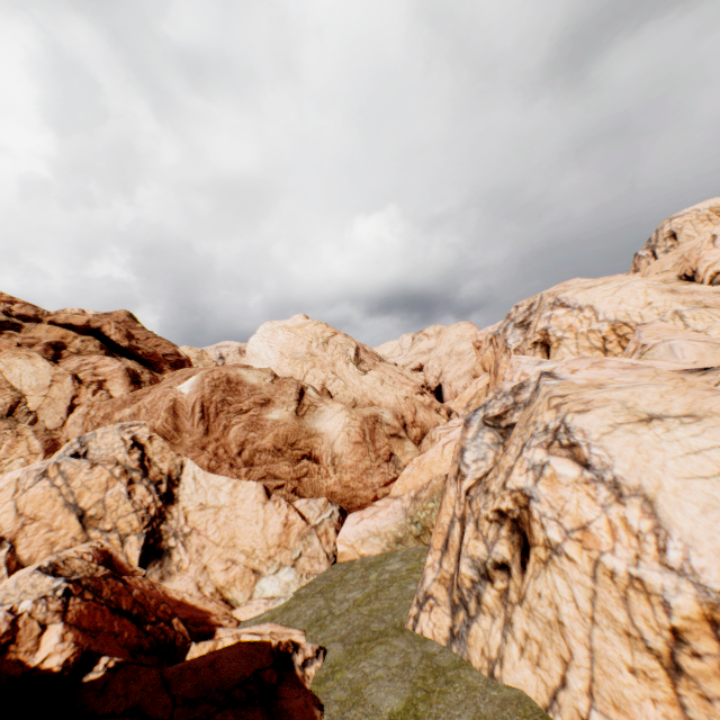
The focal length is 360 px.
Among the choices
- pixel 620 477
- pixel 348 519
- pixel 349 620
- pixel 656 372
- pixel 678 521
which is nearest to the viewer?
pixel 678 521

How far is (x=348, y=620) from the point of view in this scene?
44.8 feet

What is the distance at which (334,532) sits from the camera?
2202cm

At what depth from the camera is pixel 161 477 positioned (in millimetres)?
22000

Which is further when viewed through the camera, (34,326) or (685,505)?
(34,326)

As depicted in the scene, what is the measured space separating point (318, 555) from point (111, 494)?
12.1 m

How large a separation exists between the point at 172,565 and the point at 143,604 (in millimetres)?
7512

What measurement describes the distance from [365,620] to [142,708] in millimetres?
7146

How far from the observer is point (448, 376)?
214ft

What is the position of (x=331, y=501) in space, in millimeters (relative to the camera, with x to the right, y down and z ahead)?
(-1937, 9535, 24312)

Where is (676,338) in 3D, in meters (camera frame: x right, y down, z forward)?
(19.46, -1.35, 22.12)

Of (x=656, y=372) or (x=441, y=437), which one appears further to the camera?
(x=441, y=437)

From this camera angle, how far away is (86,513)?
19438 mm

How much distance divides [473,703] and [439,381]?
62.5 m

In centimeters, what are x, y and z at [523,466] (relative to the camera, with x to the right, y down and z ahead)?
(424, 275, 932)

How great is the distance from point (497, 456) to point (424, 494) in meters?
8.58

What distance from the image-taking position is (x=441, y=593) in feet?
37.3

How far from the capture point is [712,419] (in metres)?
7.44

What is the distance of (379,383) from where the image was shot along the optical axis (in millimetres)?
33719

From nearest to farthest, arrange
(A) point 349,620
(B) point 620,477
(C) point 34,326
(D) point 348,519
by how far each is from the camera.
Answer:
(B) point 620,477 → (A) point 349,620 → (D) point 348,519 → (C) point 34,326

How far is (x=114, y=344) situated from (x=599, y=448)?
45.5 metres

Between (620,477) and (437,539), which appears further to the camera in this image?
(437,539)

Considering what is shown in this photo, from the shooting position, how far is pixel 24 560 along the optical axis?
1806 centimetres
